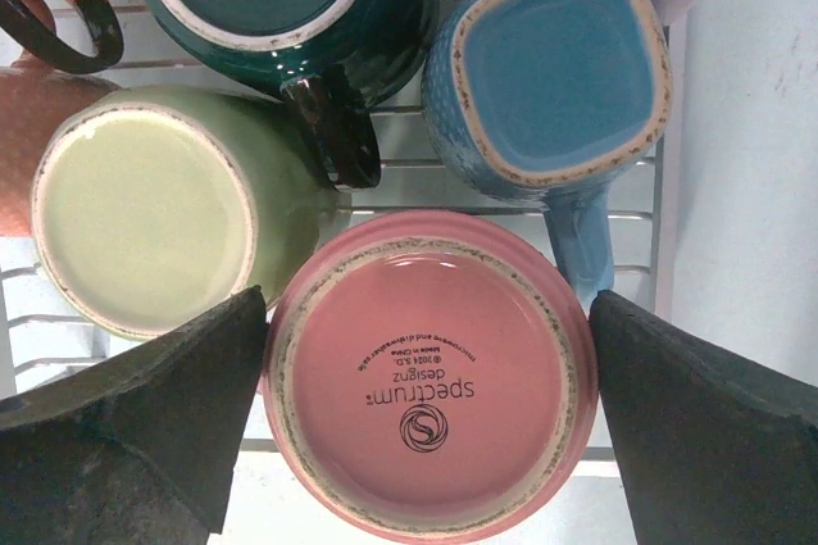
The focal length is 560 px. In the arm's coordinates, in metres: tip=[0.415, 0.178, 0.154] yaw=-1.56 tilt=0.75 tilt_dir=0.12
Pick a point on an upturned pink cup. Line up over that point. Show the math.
Upturned pink cup: pixel (428, 378)
Spot straight below the gripper: (427, 299)
Error right in the image: about 0.003 m
Error up in the image: about -0.013 m
Image right, in the arm's axes = (cos(yaw), sin(yaw)) = (cos(-1.56), sin(-1.56)) = (0.011, -1.000)
Image up, in the arm's axes = (-sin(yaw), cos(yaw)) = (1.000, 0.011)
Move = error right * image right + error up * image up = 0.003 * (0.011, -1.000) + (-0.013) * (1.000, 0.011) = (-0.013, -0.003) m
Target = tip + move = (0.415, 0.178) + (-0.013, -0.003) = (0.402, 0.175) m
Distance to move = sqrt((-0.013)^2 + (-0.003)^2) = 0.013 m
Lined up already (within 0.02 m)? 0.013 < 0.02, so yes
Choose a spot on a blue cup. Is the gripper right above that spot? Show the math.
Blue cup: pixel (551, 71)
Spot straight below the gripper: (427, 299)
Error right in the image: about 0.032 m
Error up in the image: about 0.060 m
Image right, in the arm's axes = (cos(yaw), sin(yaw)) = (cos(-1.56), sin(-1.56)) = (0.011, -1.000)
Image up, in the arm's axes = (-sin(yaw), cos(yaw)) = (1.000, 0.011)
Move = error right * image right + error up * image up = 0.032 * (0.011, -1.000) + 0.060 * (1.000, 0.011) = (0.060, -0.031) m
Target = tip + move = (0.415, 0.178) + (0.060, -0.031) = (0.475, 0.147) m
Distance to move = sqrt(0.060^2 + (-0.031)^2) = 0.068 m
Lined up (within 0.02 m)? 0.068 >= 0.02, so no
